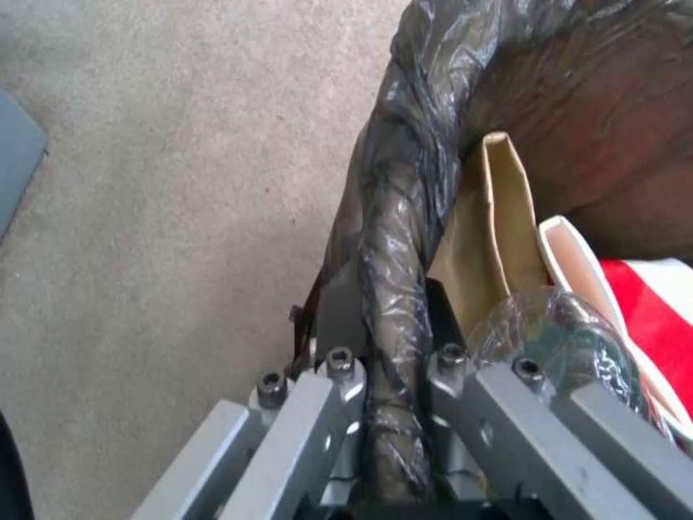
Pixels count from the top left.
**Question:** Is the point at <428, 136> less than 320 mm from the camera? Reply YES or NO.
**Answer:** YES

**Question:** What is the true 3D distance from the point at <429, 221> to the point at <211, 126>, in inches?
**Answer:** ~12 in

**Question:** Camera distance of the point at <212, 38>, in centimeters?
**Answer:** ~39 cm

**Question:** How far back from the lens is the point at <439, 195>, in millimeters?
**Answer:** ~137 mm

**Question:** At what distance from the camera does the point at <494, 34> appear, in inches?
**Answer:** ~6 in

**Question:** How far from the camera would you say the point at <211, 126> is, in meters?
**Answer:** ~0.38 m

